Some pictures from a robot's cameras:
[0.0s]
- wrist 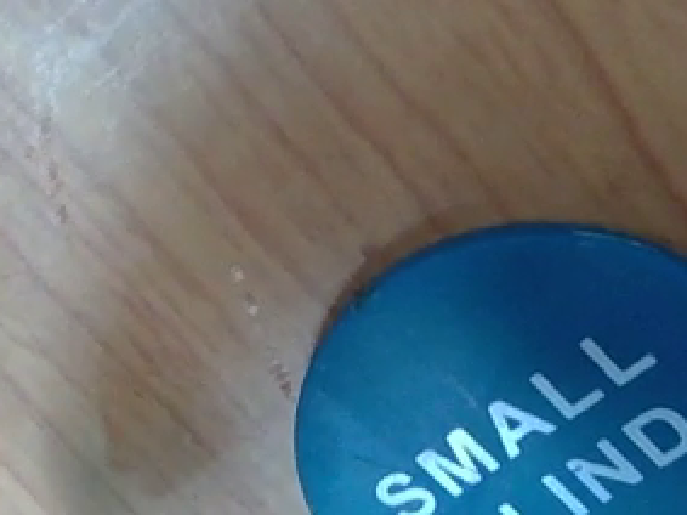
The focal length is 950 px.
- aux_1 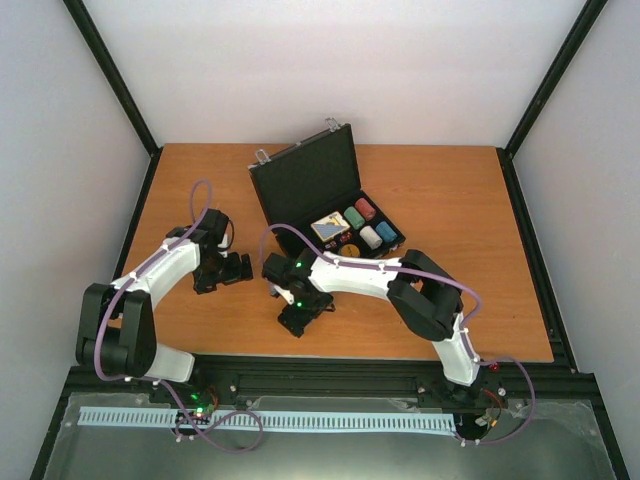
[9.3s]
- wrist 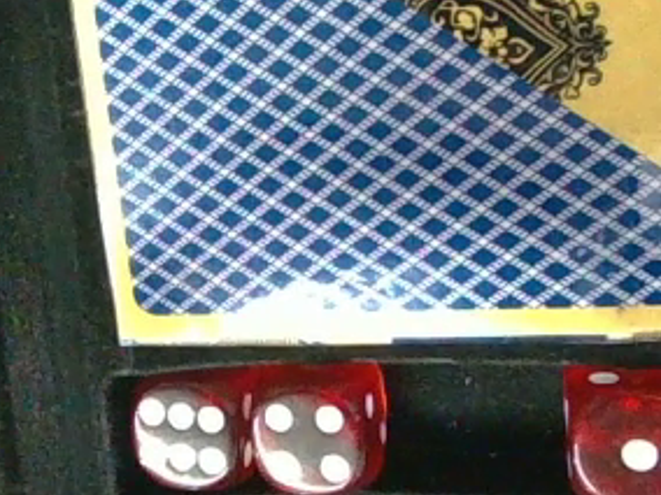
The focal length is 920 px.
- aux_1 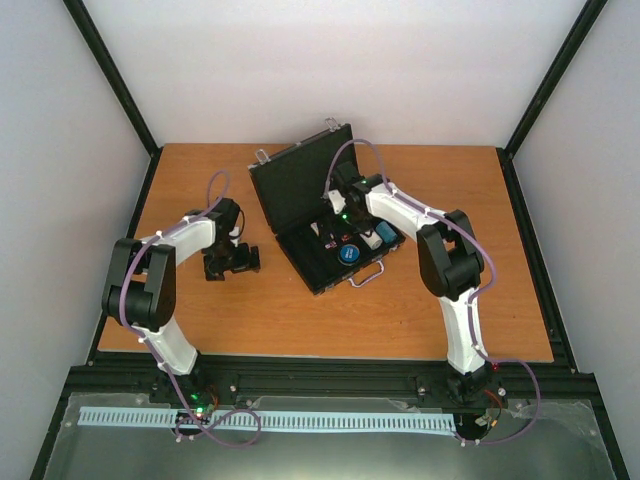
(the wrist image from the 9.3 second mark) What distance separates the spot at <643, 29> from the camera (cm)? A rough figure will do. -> ~9 centimeters
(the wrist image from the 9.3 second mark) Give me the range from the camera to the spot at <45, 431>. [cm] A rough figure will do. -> ~15 centimeters
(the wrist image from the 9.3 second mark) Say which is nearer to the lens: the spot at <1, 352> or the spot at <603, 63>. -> The spot at <603, 63>
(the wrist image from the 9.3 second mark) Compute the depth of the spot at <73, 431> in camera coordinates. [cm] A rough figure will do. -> ~15 centimeters
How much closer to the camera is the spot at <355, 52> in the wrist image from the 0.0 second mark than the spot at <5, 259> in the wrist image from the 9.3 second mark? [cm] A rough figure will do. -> 6 centimeters
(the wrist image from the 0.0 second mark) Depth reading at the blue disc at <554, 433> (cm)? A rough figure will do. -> ~9 centimeters
